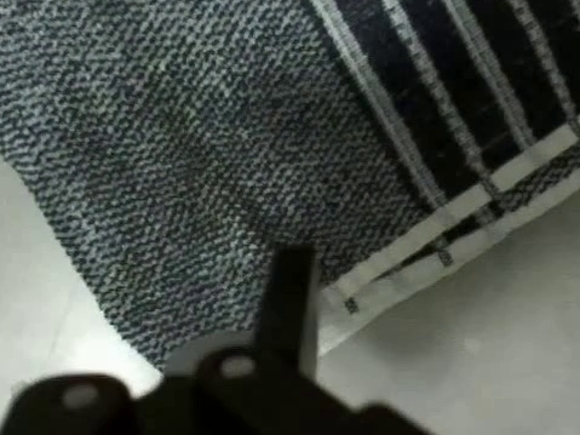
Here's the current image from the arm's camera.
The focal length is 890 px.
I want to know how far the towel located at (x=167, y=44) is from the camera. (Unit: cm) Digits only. 29.9
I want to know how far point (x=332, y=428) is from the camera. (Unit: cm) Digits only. 9.7
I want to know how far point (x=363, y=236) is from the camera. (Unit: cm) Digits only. 30.9
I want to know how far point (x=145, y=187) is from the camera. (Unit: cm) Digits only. 30.6
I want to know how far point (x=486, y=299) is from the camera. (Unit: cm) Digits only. 34.8
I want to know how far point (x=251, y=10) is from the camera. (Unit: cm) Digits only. 29.1
